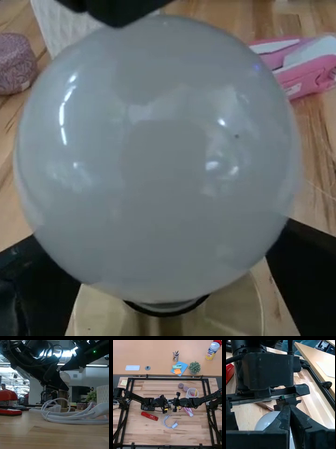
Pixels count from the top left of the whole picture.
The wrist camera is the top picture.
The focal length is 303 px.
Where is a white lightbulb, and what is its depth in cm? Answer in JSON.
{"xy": [155, 159], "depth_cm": 6.0}
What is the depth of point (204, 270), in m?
0.066
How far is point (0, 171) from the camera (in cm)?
24.3
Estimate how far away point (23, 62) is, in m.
0.290
